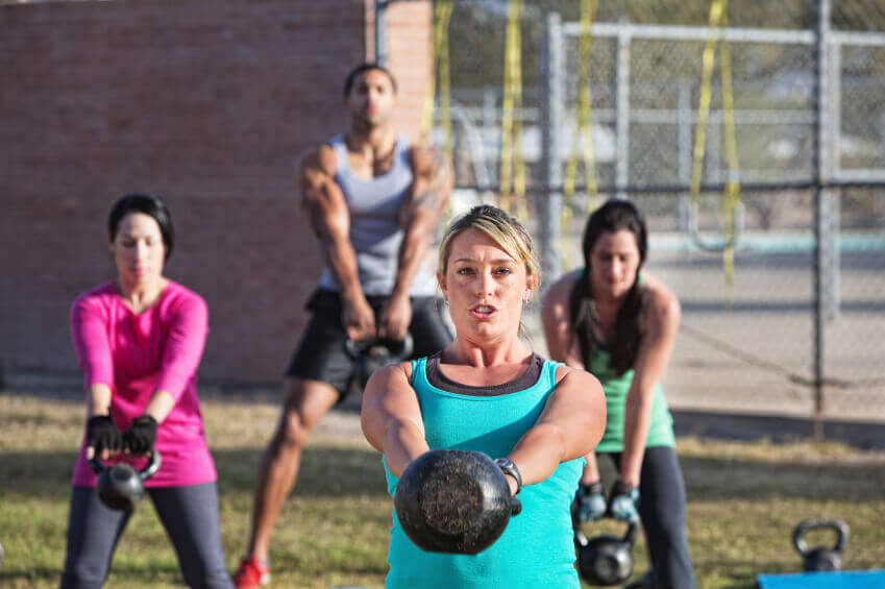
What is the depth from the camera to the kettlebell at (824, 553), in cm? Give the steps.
Edge pixels: (791, 538), (849, 538)
Actual size across the view ≈ 24.6 cm
Size in the image = 849 - 791 = 58 px
Focal length ≈ 2220 px
Distance = focal length × actual size / size in the image = 2220 × 24.6 / 58 = 941.6 cm
